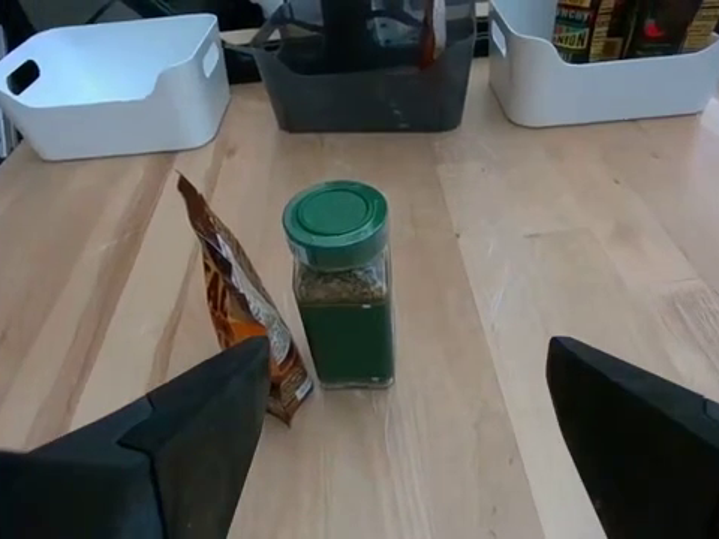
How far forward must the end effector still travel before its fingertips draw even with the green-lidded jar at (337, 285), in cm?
9.6
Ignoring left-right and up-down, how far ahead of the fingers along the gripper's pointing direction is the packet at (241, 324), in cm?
8.3
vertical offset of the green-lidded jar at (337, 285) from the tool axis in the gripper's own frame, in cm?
2.3 down
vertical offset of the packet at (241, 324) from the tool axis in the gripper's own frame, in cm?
3.4 down
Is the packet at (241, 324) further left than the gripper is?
Yes
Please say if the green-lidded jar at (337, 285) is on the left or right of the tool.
left
